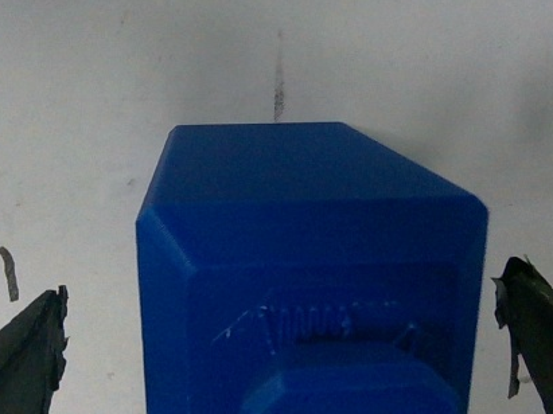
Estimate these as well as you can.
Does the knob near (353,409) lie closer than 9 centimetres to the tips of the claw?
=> Yes.
